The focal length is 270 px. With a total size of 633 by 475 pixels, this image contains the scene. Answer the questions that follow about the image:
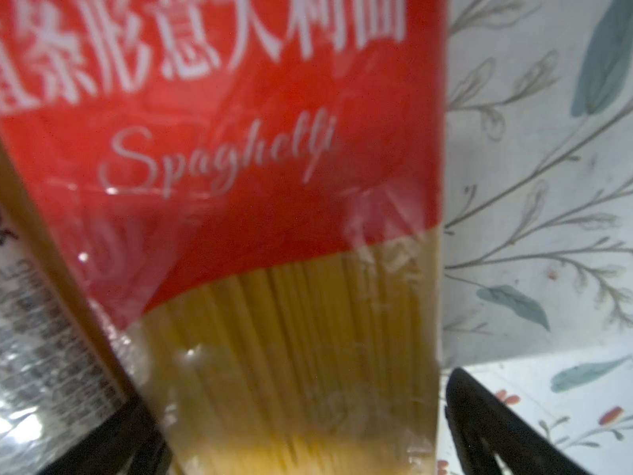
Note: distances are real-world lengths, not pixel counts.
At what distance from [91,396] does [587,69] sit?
0.153 m

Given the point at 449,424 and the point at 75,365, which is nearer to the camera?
the point at 75,365

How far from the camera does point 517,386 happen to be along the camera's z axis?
10.9 cm

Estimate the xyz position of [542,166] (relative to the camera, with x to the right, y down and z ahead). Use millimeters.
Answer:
(65, -19, 75)

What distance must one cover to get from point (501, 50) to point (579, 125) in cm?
3.1

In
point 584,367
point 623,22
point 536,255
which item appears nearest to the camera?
point 623,22

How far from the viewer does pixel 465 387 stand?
0.284 feet

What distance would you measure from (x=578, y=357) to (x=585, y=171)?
72 millimetres

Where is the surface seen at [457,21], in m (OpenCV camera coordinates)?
(0.033, -0.048, 0.061)

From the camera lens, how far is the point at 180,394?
2.73 inches

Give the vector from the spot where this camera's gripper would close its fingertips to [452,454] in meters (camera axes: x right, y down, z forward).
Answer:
(0.063, 0.043, 0.027)

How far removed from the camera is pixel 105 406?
7.6 cm

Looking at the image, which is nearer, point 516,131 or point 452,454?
point 516,131

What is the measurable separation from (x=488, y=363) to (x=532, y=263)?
0.134ft

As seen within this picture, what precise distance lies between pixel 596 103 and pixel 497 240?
4.1cm

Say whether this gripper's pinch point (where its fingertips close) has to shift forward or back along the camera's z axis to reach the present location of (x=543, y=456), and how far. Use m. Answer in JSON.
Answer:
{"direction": "back", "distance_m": 0.034}

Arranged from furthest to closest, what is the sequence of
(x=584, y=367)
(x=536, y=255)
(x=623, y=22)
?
(x=584, y=367)
(x=536, y=255)
(x=623, y=22)

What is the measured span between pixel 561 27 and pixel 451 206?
4.6 centimetres

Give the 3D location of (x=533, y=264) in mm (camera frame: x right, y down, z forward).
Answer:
(71, 8, 88)

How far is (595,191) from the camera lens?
0.259 ft

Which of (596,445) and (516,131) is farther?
(596,445)

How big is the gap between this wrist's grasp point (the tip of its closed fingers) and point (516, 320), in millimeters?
76

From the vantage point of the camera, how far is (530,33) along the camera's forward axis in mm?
63

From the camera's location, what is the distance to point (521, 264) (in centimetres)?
8.7

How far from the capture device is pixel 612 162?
7.6cm

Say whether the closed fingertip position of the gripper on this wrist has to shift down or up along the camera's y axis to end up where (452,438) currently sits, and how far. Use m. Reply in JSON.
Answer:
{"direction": "down", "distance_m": 0.017}

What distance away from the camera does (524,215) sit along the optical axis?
8.1 centimetres
